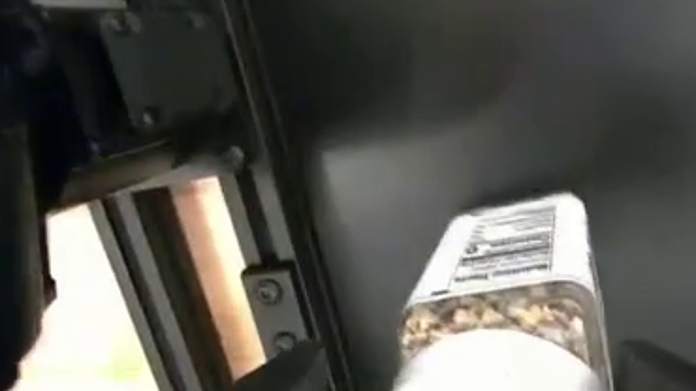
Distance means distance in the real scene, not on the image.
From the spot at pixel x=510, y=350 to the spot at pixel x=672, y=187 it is 4.4 inches.
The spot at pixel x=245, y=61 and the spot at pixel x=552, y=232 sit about 4.4 inches from each other.
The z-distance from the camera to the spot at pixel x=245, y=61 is 8.0 inches.
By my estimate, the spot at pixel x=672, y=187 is 7.1 inches from the camera.
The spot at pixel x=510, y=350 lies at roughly 4.0 inches from the camera.
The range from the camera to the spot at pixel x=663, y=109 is 6.9 inches.
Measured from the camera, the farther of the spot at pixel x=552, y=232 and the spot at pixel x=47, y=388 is the spot at pixel x=47, y=388.
